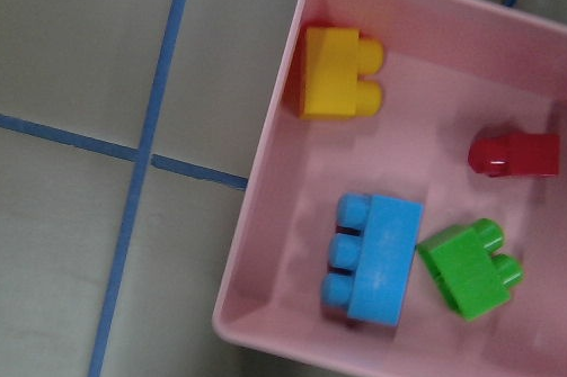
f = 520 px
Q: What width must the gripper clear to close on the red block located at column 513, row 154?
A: 3.1 cm
